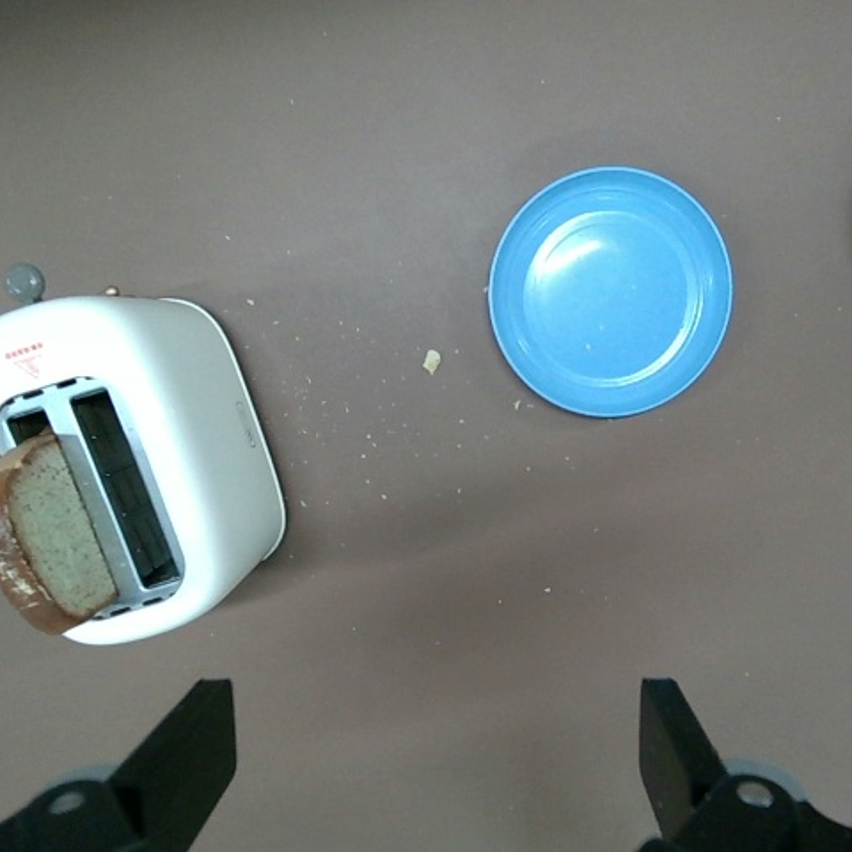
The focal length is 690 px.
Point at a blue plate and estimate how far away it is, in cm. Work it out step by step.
Position in the image: (609, 276)
Endpoints: (523, 379), (698, 203)
Apparent size = sqrt((698 - 523)**2 + (379 - 203)**2) = 248 px
Real size ~ 19.8 cm
Depth = focal length * real size / apparent size = 690 * 19.8 / 248 = 55.1 cm
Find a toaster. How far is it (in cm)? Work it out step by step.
Position in the image: (132, 377)
Endpoints: (62, 298), (184, 624)
Apparent size = sqrt((184 - 62)**2 + (624 - 298)**2) = 348 px
Real size ~ 21.6 cm
Depth = focal length * real size / apparent size = 690 * 21.6 / 348 = 42.8 cm
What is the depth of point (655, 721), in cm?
13.4
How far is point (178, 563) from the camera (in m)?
0.435
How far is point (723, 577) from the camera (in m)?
0.616
